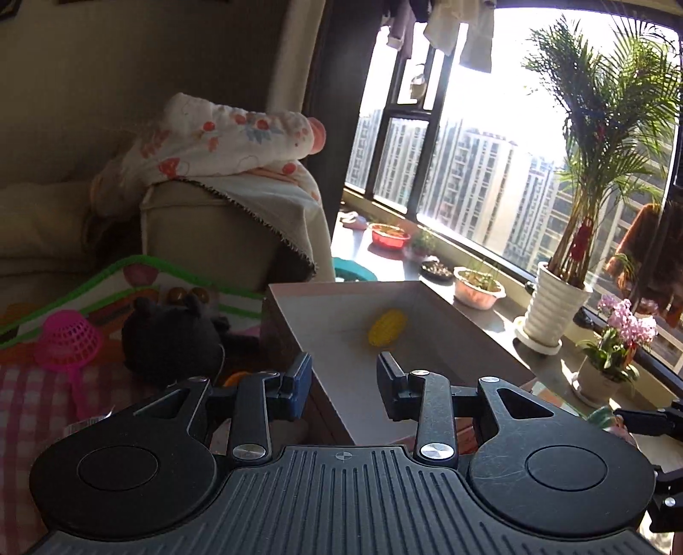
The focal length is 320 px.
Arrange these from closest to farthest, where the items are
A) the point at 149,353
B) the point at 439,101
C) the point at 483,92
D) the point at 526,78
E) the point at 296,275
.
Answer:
the point at 149,353
the point at 296,275
the point at 526,78
the point at 483,92
the point at 439,101

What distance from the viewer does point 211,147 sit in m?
0.400

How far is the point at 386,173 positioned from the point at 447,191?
79.5 centimetres

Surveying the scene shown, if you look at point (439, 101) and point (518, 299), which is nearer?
point (518, 299)

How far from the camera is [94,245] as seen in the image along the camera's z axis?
439 millimetres

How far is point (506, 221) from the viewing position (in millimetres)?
2115

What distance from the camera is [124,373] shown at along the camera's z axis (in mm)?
231

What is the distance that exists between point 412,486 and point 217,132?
482mm

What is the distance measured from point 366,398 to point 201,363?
151mm

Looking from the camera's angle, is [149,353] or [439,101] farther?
[439,101]

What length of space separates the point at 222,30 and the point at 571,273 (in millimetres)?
1856

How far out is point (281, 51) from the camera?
0.599 m

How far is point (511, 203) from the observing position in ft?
6.750

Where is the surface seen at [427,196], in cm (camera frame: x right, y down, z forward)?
(75.1, -76.5, 270.0)

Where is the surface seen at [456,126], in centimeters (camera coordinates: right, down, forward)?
(94.9, -130.1, 232.3)

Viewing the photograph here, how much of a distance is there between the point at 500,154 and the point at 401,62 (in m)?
1.469

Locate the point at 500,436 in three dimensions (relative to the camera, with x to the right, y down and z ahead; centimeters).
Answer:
(3.7, 3.6, 6.2)

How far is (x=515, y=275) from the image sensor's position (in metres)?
1.936

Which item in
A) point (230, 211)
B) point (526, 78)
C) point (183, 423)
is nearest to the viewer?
point (183, 423)

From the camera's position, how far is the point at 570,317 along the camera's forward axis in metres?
1.330

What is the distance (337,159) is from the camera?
998mm

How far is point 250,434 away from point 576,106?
1918 millimetres

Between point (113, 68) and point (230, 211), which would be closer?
point (230, 211)
